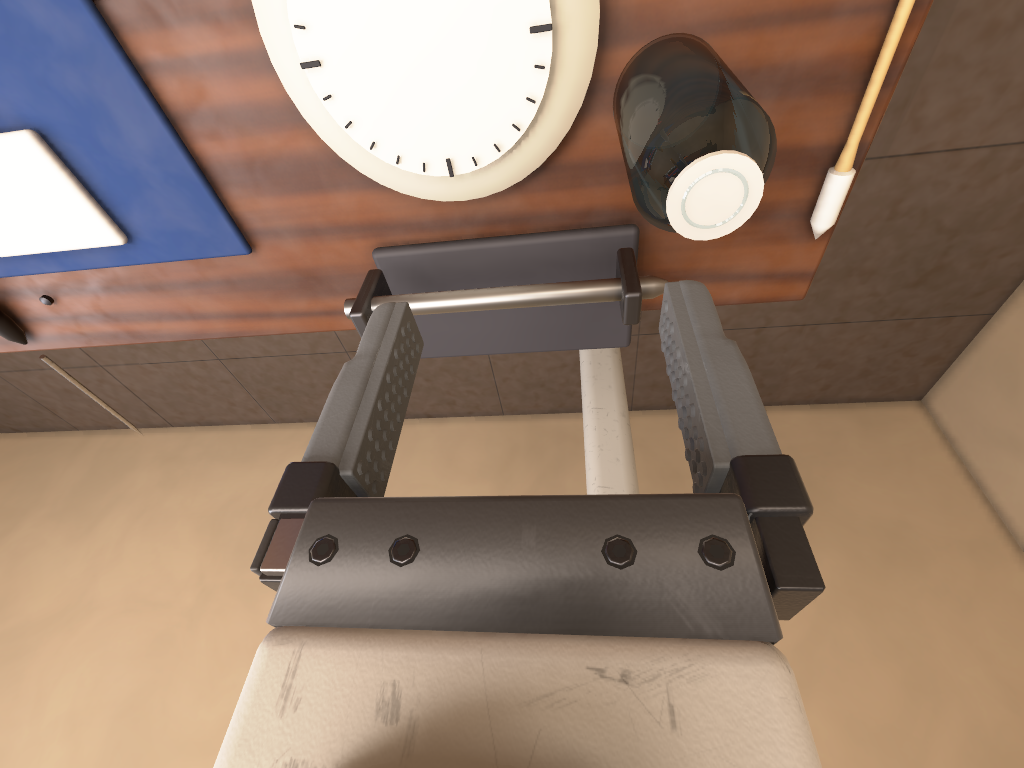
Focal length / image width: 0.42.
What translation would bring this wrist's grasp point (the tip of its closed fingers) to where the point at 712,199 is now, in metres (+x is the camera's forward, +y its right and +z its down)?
(0.072, 0.082, -0.062)

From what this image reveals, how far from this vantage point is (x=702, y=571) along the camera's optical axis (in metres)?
0.061

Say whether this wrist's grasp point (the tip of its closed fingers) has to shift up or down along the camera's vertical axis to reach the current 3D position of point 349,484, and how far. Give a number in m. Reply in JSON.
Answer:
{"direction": "down", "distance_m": 0.041}

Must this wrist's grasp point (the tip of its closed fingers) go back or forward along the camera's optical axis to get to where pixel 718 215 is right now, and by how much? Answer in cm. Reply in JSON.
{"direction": "forward", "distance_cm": 7.7}

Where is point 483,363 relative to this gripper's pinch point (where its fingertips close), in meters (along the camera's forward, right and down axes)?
(1.473, -0.107, -0.053)

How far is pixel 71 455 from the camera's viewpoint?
79.18 inches

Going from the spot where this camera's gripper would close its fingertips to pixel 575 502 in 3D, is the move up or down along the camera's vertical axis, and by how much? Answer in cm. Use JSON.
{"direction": "down", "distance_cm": 3.8}

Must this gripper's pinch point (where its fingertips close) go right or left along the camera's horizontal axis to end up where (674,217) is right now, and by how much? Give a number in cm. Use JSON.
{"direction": "right", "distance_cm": 6.8}

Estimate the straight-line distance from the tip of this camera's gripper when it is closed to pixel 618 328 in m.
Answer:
0.310

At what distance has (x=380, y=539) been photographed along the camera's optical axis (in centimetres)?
7.0

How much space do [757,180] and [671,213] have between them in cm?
3.6

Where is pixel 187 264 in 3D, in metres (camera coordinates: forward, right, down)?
(0.411, -0.294, -0.108)

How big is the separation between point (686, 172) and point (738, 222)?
3.7 cm

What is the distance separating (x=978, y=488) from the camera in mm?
1390

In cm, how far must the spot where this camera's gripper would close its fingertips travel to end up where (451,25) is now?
21.1

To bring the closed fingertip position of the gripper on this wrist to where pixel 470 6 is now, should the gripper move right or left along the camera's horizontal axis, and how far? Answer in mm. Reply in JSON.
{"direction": "left", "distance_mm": 28}

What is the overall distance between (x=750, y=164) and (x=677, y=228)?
0.121 ft

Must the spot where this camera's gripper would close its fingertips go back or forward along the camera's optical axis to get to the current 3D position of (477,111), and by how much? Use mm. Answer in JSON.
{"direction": "forward", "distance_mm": 146}

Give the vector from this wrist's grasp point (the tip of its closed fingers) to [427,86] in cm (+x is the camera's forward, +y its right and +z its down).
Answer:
(13.8, -5.6, -15.5)

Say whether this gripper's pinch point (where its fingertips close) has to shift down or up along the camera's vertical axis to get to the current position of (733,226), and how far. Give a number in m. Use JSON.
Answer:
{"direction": "up", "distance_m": 0.053}
